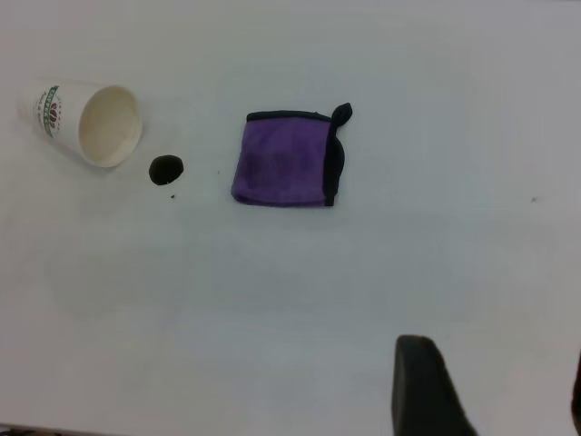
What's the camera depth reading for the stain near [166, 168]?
612 mm
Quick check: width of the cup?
74 mm
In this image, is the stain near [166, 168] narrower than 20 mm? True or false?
false
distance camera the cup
588 mm
